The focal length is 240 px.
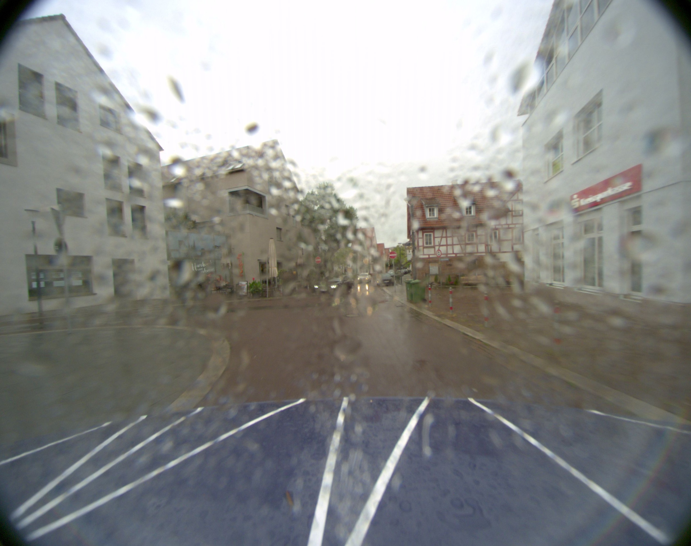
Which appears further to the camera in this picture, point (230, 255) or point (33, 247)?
point (230, 255)

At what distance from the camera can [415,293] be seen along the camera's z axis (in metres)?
11.5

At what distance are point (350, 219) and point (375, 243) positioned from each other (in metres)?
49.8

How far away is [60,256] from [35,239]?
1394 millimetres

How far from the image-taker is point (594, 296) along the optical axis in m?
8.15

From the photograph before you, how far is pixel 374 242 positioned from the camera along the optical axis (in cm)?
7389

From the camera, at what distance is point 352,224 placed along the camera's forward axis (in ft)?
86.1

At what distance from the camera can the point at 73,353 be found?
5.38 metres

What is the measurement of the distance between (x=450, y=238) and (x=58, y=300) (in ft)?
90.7

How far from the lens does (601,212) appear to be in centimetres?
754

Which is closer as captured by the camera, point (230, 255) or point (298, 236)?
point (230, 255)

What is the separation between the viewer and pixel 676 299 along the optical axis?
523 centimetres

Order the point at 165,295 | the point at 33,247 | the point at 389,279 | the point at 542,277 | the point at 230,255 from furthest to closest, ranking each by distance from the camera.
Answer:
the point at 389,279, the point at 230,255, the point at 165,295, the point at 33,247, the point at 542,277

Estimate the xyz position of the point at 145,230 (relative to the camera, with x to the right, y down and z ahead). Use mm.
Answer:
(-14261, -3224, 17175)

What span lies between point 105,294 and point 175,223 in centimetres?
724

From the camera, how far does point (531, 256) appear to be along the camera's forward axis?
12.3 meters

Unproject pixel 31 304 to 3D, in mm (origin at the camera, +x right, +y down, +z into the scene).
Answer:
(-15741, 1407, 12110)

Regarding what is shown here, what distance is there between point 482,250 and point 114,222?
28.5m

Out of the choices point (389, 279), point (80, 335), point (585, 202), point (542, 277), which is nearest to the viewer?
point (80, 335)

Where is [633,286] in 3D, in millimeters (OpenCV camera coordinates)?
(7720, 283, 6538)

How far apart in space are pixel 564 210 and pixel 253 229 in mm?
21593

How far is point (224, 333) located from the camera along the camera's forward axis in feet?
22.8

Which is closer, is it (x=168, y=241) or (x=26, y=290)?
(x=26, y=290)
